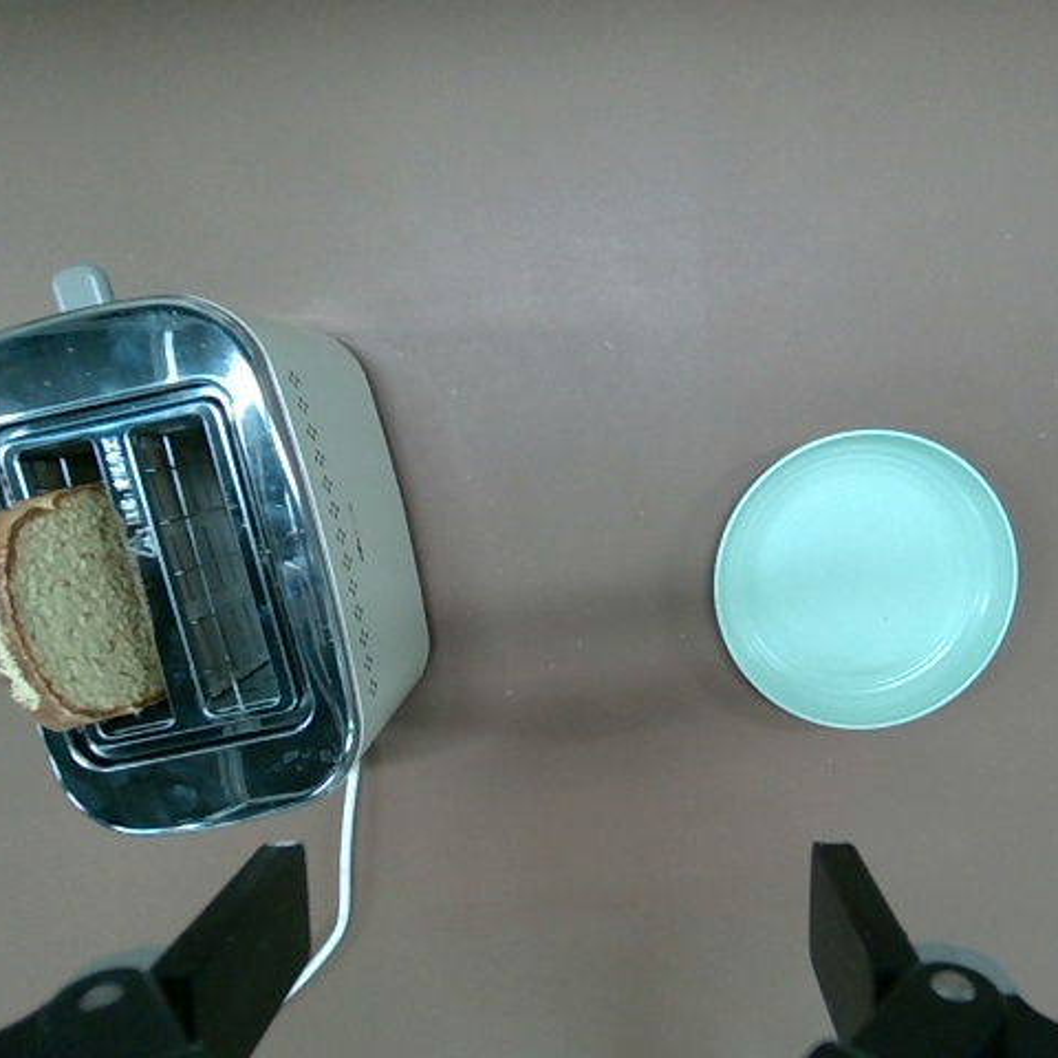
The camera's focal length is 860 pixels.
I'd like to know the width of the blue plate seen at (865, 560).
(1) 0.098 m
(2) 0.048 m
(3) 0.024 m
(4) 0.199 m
4

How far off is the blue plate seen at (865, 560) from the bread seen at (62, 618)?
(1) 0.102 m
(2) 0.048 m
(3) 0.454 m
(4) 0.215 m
3

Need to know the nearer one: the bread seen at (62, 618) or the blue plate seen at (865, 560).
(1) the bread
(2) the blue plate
1

